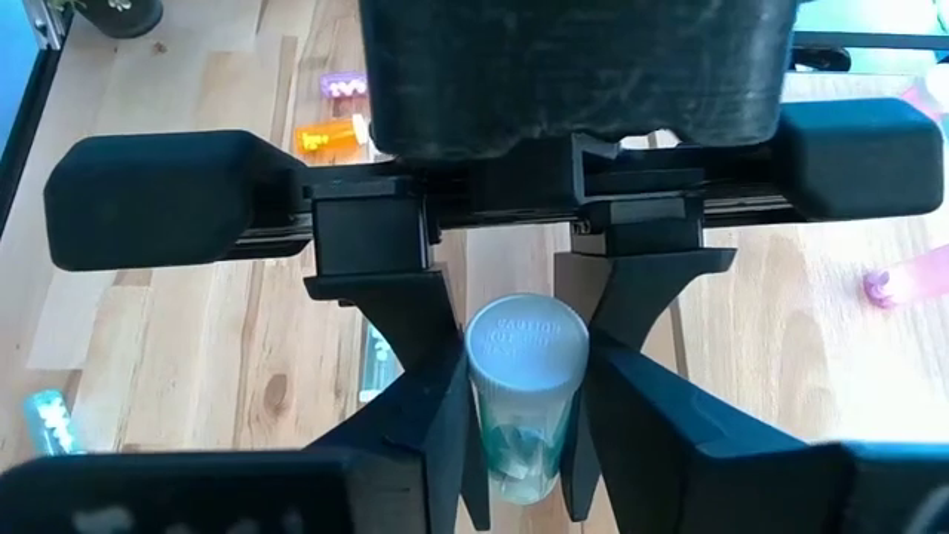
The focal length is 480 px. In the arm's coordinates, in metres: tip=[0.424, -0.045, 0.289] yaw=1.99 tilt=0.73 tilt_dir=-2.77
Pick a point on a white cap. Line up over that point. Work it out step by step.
White cap: at (525, 334)
Spot straight below the gripper: (530, 349)
Gap right in the picture ≈ -0.003 m
Gap up in the picture ≈ 0.000 m
Picture right, in the arm's axes = (cos(yaw), sin(yaw)) = (cos(1.99), sin(1.99)) = (-0.407, 0.913)
Picture up, in the arm's axes = (-sin(yaw), cos(yaw)) = (-0.913, -0.407)
Move = gap right × picture right + gap up × picture up = -0.003 × (-0.407, 0.913) + 0.000 × (-0.913, -0.407) = (0.001, -0.003) m
New position = tip + move = (0.424, -0.045) + (0.001, -0.003) = (0.425, -0.048) m
Distance to move = √(0.001² + (-0.003)²) = 0.003 m
Already lined up (within 0.02 m)? 0.003 < 0.02, so yes
